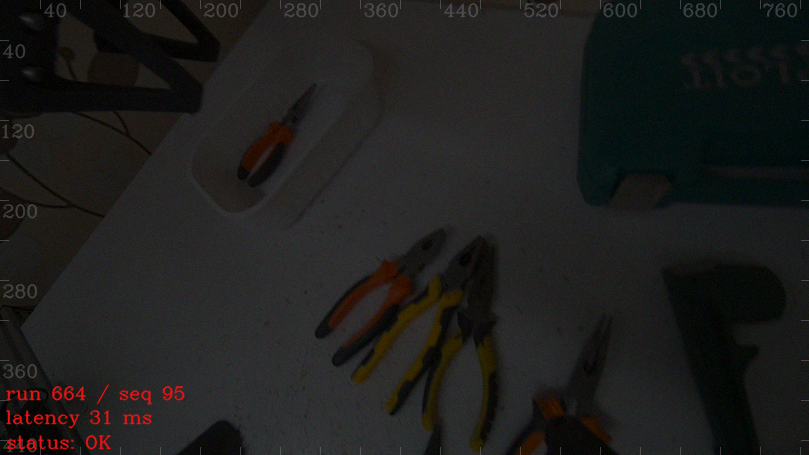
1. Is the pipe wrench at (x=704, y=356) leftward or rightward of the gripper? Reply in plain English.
In this image, the pipe wrench at (x=704, y=356) sits on the gripper's right.
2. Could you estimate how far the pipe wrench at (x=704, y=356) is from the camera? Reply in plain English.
The distance between the lens and the pipe wrench at (x=704, y=356) is 8.6 in.
